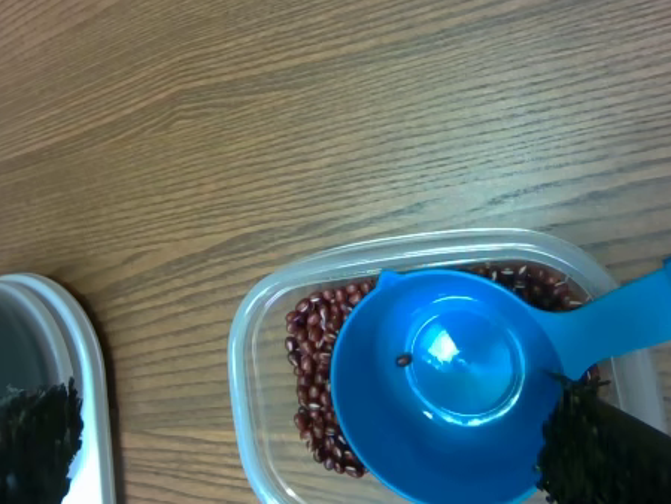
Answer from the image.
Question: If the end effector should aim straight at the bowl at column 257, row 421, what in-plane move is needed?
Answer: 0.027 metres to the left, then 0.091 metres down

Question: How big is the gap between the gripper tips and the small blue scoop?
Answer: 0.121 metres

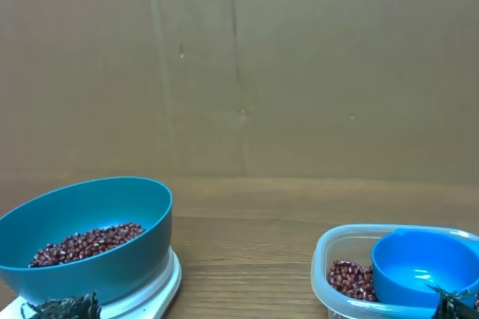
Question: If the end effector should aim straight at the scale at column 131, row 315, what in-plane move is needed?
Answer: 0.127 metres to the left, then 0.165 metres down

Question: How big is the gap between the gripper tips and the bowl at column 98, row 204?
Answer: 0.368 metres

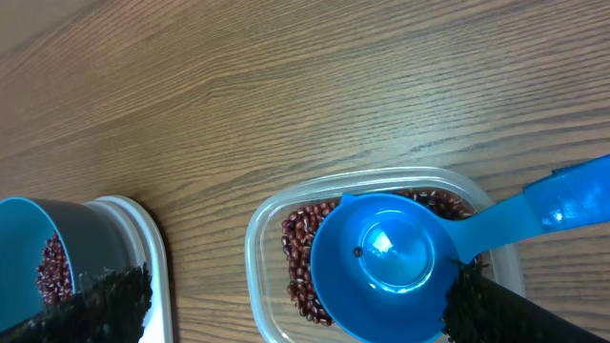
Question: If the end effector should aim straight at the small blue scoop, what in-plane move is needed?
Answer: 0.051 metres to the right, then 0.080 metres down

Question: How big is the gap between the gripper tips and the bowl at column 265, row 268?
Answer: 0.129 metres

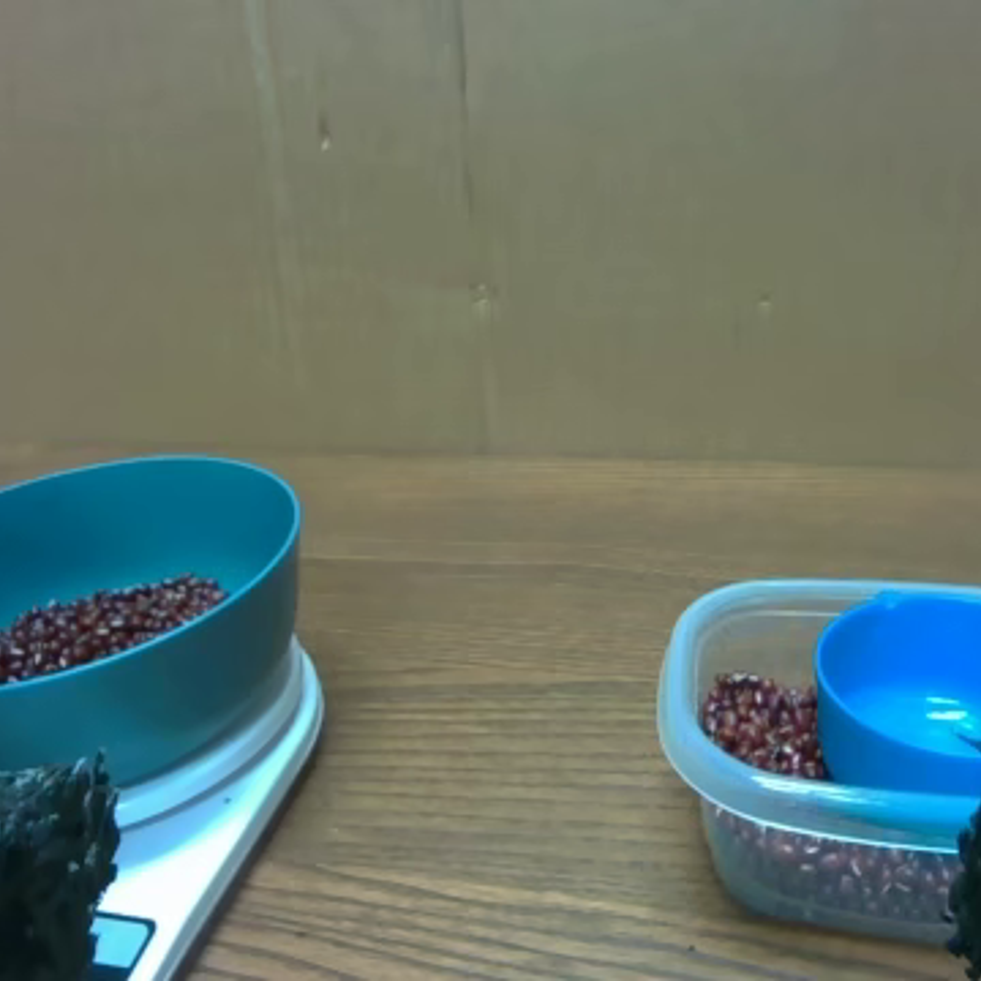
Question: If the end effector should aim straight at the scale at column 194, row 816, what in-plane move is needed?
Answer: 0.127 metres to the left, then 0.165 metres down

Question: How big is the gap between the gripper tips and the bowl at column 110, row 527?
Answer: 0.368 metres

